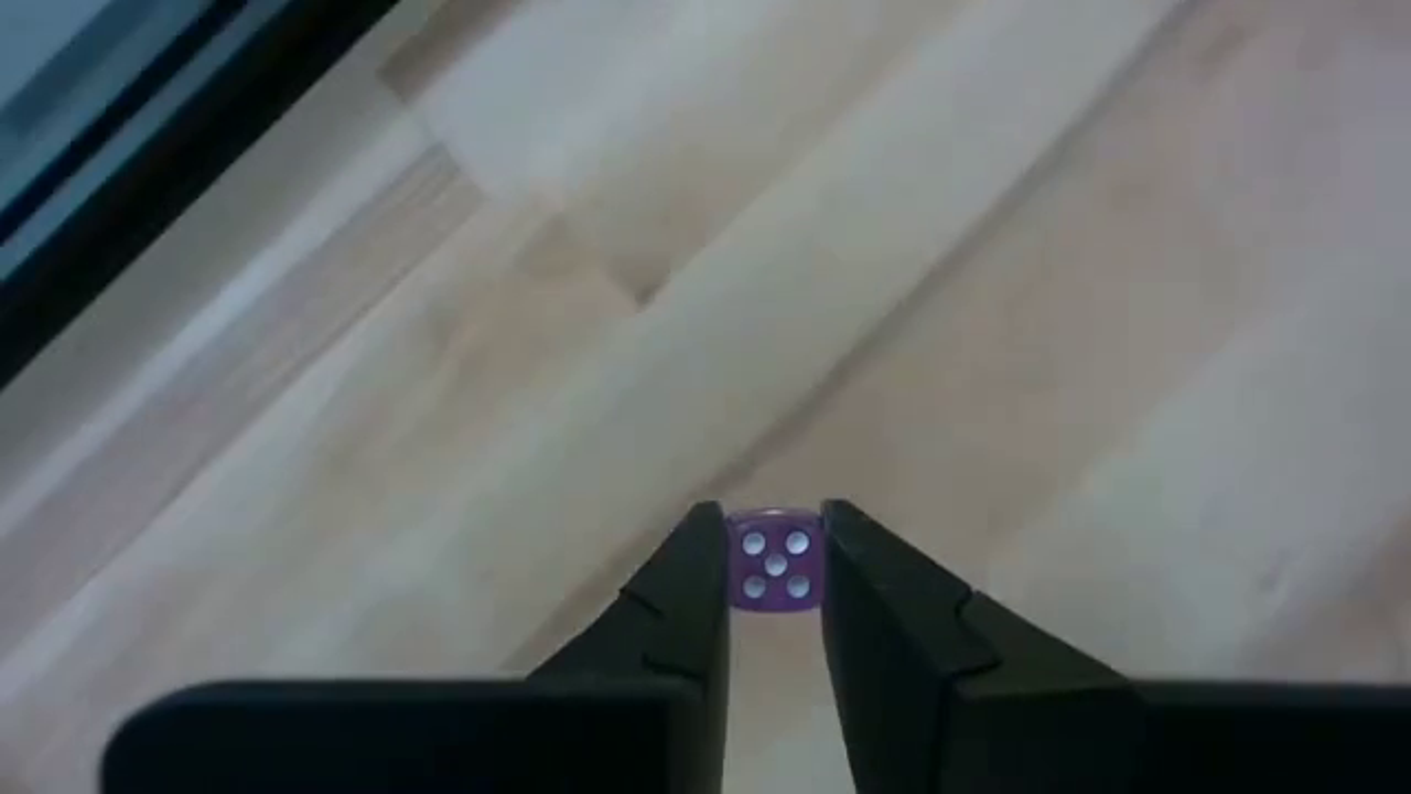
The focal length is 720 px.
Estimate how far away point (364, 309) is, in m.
0.163
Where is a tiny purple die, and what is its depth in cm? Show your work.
Position in the image: (777, 537)
Endpoints: (776, 508), (776, 612)
Apparent size = 612 - 508 = 104 px
Physical size ≈ 1.4 cm
Distance = focal length · physical size / apparent size = 720 · 1.4 / 104 = 9.7 cm
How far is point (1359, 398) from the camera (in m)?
0.136
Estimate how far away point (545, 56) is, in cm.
16.2
